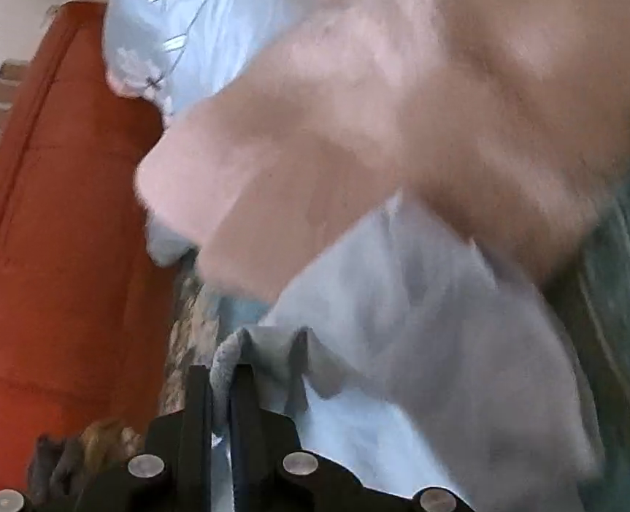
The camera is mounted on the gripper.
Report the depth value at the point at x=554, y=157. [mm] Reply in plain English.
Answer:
Looking through the camera, the point at x=554, y=157 is about 132 mm away.
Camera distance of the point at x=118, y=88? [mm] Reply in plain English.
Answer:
The point at x=118, y=88 sits 1130 mm from the camera.
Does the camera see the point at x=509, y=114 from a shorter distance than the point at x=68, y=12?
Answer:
Yep.
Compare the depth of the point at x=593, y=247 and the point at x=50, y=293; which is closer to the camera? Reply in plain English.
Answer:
Of the point at x=593, y=247 and the point at x=50, y=293, the camera is closer to the point at x=593, y=247.
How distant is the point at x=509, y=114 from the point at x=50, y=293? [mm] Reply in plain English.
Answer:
A string stretched from the point at x=50, y=293 to the point at x=509, y=114 would measure 1079 mm.
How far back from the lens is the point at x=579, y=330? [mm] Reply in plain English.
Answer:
Looking through the camera, the point at x=579, y=330 is about 134 mm away.
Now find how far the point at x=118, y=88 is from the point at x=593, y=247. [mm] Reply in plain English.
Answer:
Going straight from the point at x=593, y=247 to the point at x=118, y=88 covers 1280 mm.
